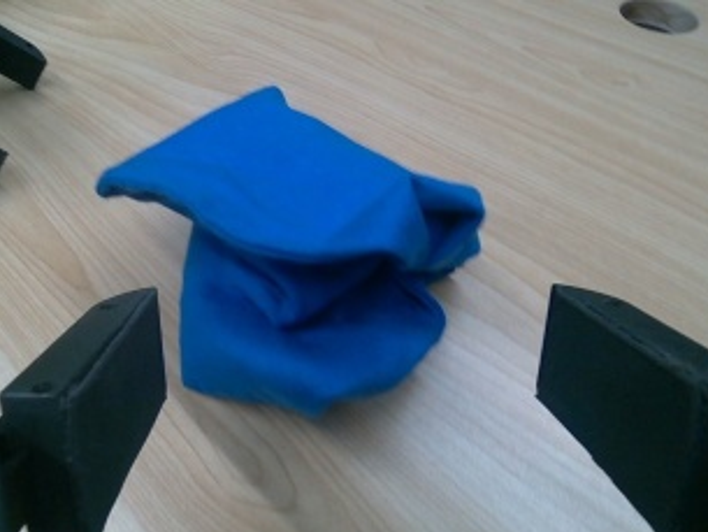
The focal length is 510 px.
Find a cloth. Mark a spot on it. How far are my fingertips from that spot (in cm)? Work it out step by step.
Where the fingertips would meet: at (343, 308), depth ~ 11.2 cm
Cloth: at (312, 268), depth ~ 15.5 cm
Ahead = object depth - fingertip depth = 15.5 - 11.2 = 4.3 cm
Right of the fingertips ~ -0.6 cm
Down from the fingertips ~ -1.0 cm
Straight-line distance = sqrt(ahead**2 + right**2 + down**2) = sqrt(4.3**2 + (-0.6)**2 + (-1.0)**2) = 4.5 cm
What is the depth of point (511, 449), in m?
0.168
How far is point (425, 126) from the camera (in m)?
0.270
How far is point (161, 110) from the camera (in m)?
0.278
